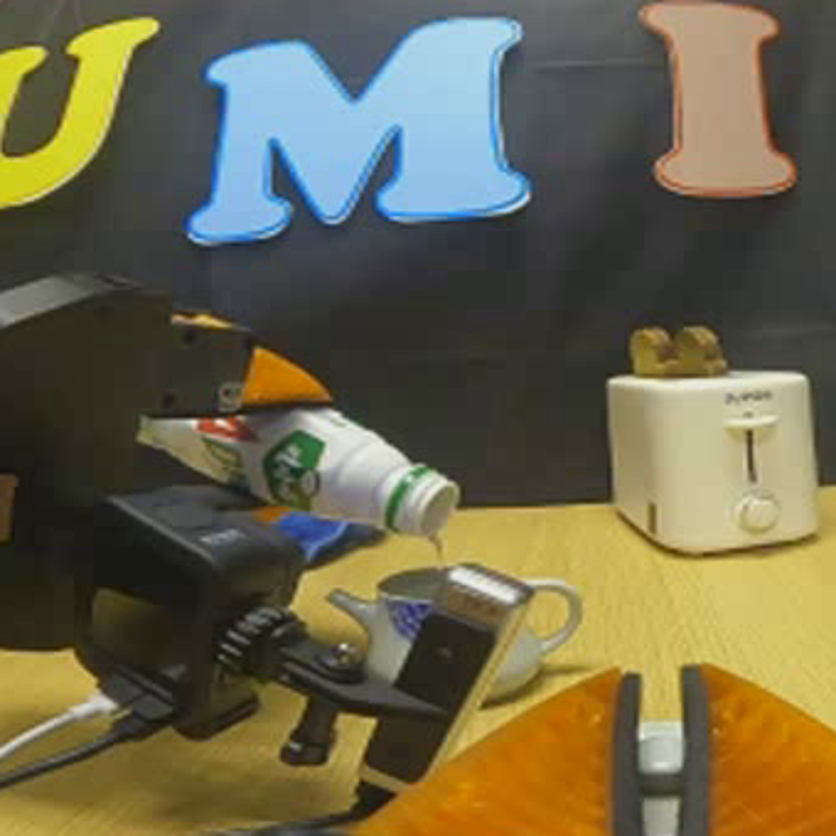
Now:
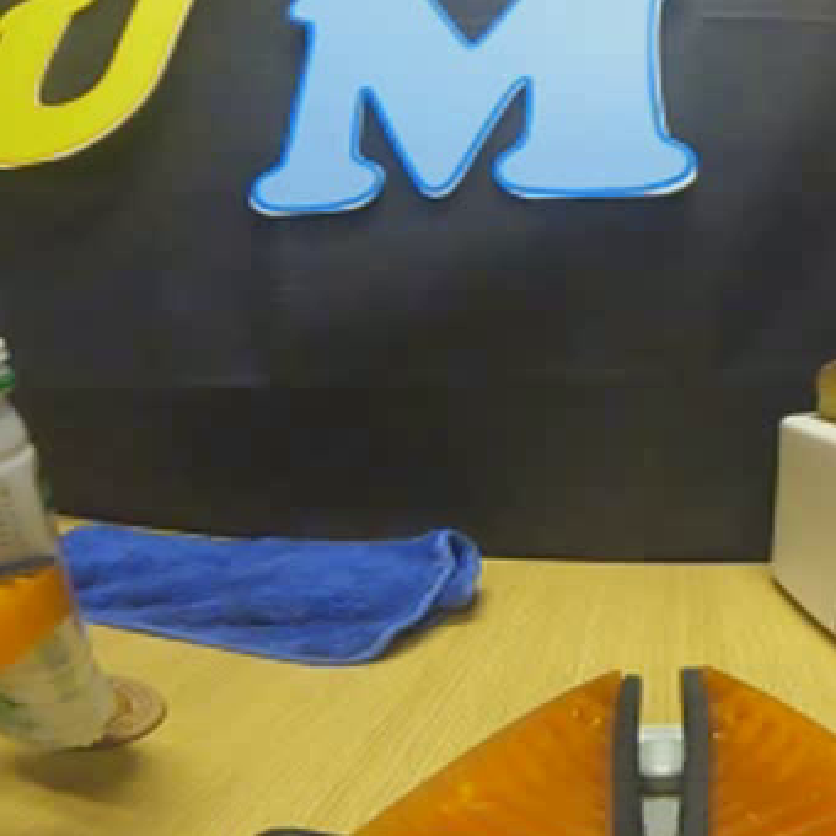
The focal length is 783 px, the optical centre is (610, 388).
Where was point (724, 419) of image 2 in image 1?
[569, 389]
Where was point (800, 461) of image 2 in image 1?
[619, 411]
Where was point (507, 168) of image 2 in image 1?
[386, 199]
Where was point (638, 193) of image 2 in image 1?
[487, 213]
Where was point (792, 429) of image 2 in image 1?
[613, 387]
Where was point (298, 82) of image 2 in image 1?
[219, 134]
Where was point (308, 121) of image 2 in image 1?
[229, 167]
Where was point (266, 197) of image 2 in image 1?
[200, 230]
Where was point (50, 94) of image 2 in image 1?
[11, 147]
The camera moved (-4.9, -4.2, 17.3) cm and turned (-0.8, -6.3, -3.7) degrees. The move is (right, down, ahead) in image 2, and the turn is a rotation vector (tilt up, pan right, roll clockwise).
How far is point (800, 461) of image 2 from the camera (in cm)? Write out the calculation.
Match in image 1: (619, 411)
Lens distortion: too large to triangulate
Estimated depth ≈ 54.3 cm
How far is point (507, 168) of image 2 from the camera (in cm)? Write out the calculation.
Match in image 1: (386, 199)
Lens distortion: too large to triangulate
Estimated depth ≈ 61.8 cm
